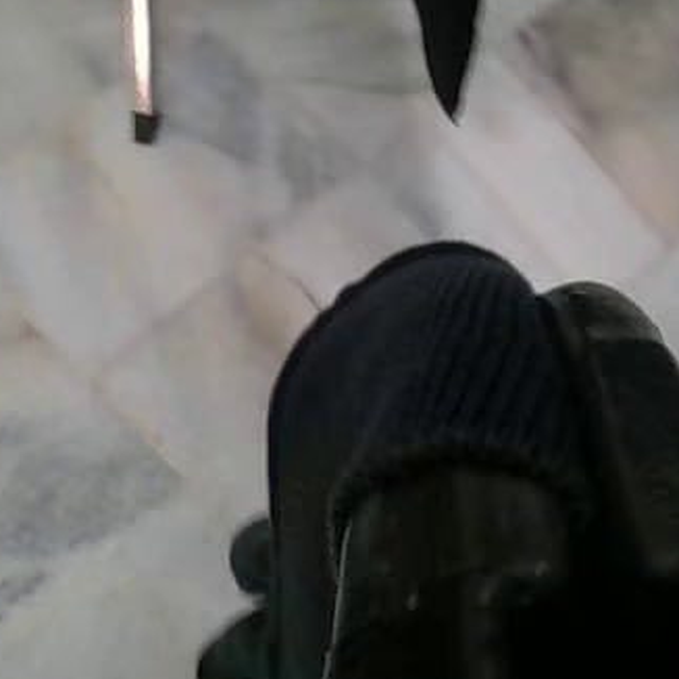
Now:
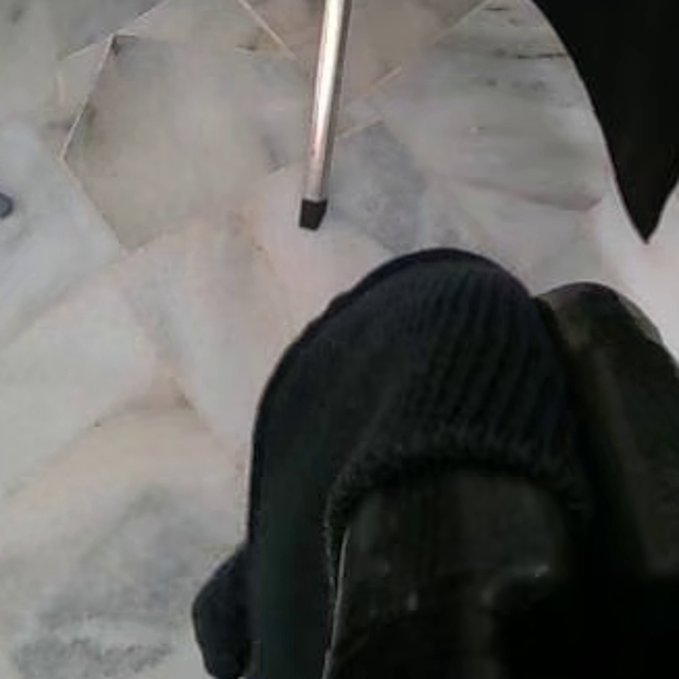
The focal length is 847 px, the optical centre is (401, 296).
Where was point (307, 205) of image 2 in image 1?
[139, 119]
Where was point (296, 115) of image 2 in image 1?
[118, 32]
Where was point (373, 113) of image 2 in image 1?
[198, 23]
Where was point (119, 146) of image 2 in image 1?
out of view
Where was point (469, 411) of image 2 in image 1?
on the gripper
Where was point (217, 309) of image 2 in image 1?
[55, 234]
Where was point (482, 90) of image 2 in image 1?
out of view
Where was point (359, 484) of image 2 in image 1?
on the gripper
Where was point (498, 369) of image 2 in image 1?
on the gripper
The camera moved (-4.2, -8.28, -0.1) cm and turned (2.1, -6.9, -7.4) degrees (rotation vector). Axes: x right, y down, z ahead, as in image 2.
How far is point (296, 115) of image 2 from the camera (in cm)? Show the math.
Match in image 1: (118, 32)
Lens distortion: small
Corrected for the turn = (118, 32) rotated by (-2.1, 6.9, 7.4) degrees = (262, 47)
Disparity in y = 47 - 115 = -68 px
Pixels from centre = 47 - 296 = -249 px
Depth = (focal length * move down - pixels from centre * move ahead) / disparity = (847 * (-8.28) - (-249) * (-0.1)) / (-68) = (-7013.16 - 24.9) / (-68) = -7038.06 / (-68) = 103.5 cm
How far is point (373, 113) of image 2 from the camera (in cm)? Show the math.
Match in image 1: (198, 23)
Lens distortion: small
Corrected for the turn = (198, 23) rotated by (-2.1, 6.9, 7.4) degrees = (338, 45)
Disparity in y = 45 - 113 = -68 px
Pixels from centre = 45 - 296 = -251 px
Depth = (focal length * move down - pixels from centre * move ahead) / disparity = (847 * (-8.28) - (-251) * (-0.1)) / (-68) = (-7013.16 - 25.1) / (-68) = -7038.26 / (-68) = 103.5 cm
